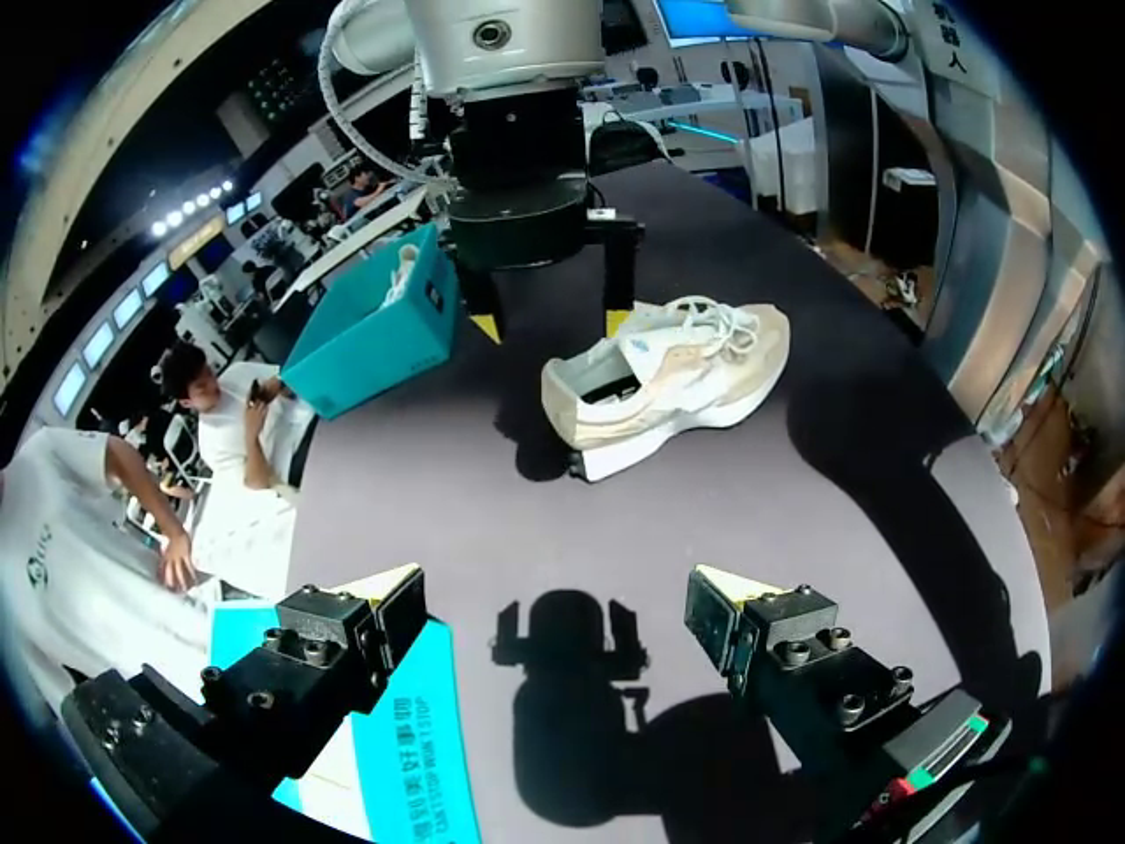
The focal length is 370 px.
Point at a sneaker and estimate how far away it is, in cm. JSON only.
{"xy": [668, 377], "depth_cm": 30.0}
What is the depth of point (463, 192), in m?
0.16
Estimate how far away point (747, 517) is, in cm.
29.9
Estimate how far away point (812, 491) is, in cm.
28.6
